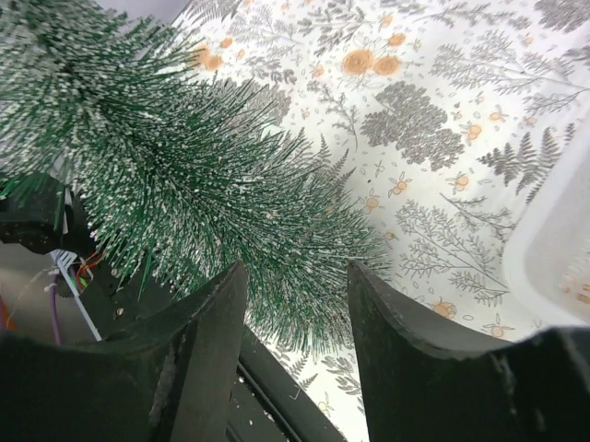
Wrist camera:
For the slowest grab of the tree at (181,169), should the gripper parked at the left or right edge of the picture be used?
Right
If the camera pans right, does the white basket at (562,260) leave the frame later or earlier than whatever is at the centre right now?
Later
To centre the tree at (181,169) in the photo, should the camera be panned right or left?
Left
